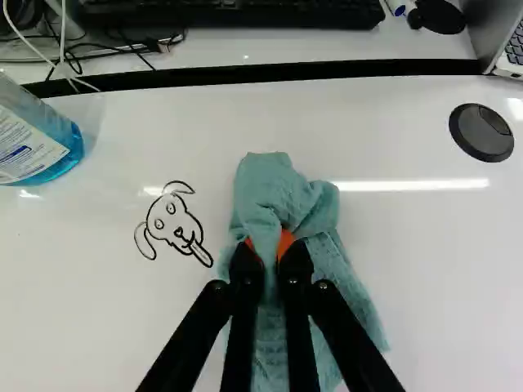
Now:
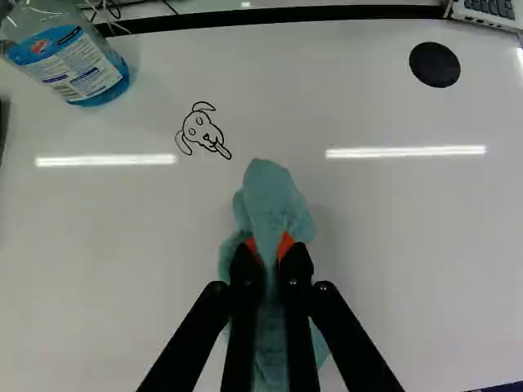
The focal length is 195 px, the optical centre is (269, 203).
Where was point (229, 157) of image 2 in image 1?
[209, 263]
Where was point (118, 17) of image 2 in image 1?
[79, 72]
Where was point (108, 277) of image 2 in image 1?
out of view
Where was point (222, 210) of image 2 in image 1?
hidden
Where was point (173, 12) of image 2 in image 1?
[148, 67]
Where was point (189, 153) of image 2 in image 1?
[153, 256]
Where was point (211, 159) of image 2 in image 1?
[184, 263]
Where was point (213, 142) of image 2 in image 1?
[188, 240]
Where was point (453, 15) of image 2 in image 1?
[496, 72]
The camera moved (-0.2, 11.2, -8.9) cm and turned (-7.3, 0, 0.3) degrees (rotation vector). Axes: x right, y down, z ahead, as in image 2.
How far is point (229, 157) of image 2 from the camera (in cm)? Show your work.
Match in image 1: (209, 263)
Lens distortion: small
Corrected for the turn = (209, 263) rotated by (7.3, 0, -0.3) degrees = (211, 237)
Disparity in y = 237 - 157 = 80 px
Pixels from centre = 237 - 203 = 34 px
Depth = (focal length * move down - pixels from centre * move ahead) / disparity = (195 * 11.2 - 34 * (-8.9)) / 80 = (2184 - (-302.6)) / 80 = 2486.6 / 80 = 31.1 cm
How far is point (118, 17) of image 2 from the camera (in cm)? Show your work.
Match in image 1: (79, 72)
Lens distortion: too large to triangulate
Depth by eye: about 33.1 cm
